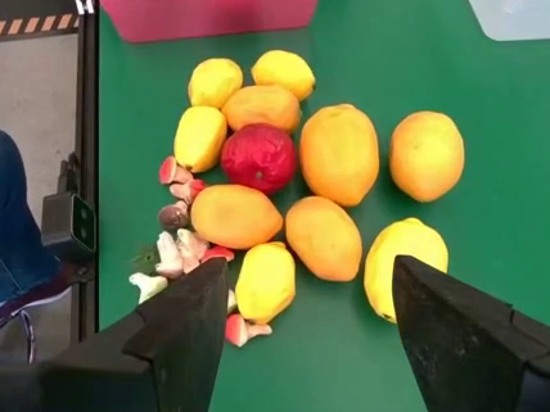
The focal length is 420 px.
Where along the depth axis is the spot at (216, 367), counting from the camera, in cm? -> 9.3 centimeters.
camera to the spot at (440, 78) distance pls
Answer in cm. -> 50.7 centimeters.
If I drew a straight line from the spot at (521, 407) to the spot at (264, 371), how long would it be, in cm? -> 31.4 centimeters.
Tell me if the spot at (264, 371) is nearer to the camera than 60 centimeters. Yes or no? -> Yes.
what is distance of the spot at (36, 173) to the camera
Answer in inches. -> 58.5 inches.
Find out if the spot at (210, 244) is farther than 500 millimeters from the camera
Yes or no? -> No.
